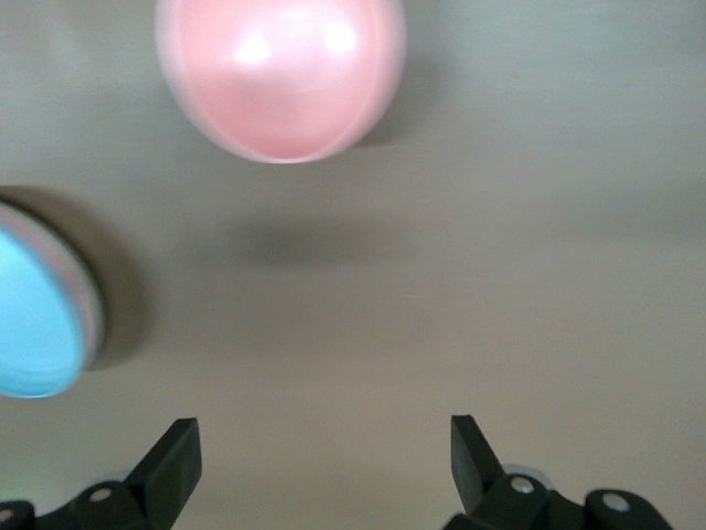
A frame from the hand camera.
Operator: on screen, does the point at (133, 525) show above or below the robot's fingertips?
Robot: below
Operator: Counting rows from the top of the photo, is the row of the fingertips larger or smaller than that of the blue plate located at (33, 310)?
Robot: larger
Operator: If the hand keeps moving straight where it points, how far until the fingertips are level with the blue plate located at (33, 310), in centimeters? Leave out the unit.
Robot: 23.0
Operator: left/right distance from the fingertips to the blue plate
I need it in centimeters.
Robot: left 28.4
